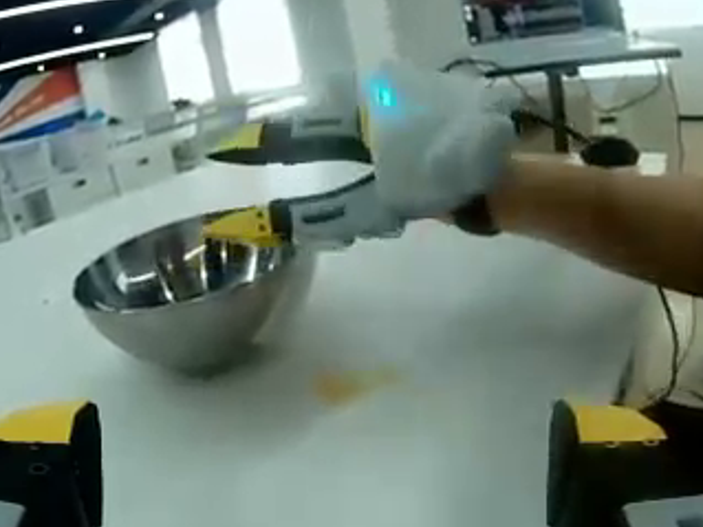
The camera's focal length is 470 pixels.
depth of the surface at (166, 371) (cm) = 36.7
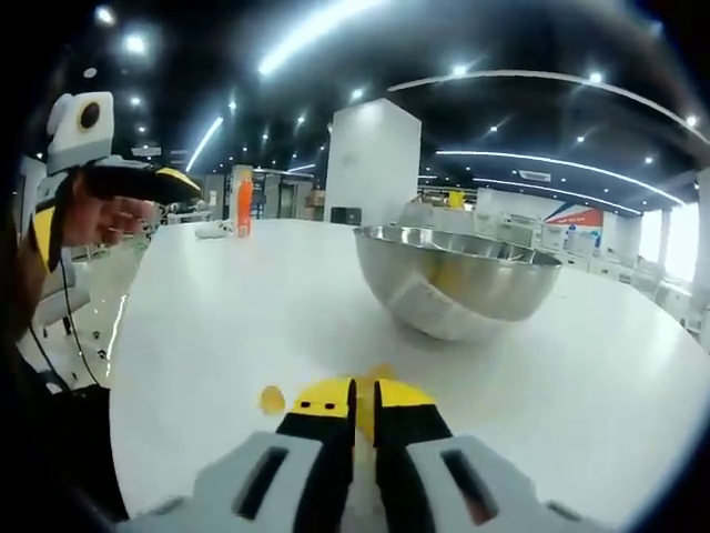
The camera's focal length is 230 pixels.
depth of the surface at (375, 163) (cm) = 290.0
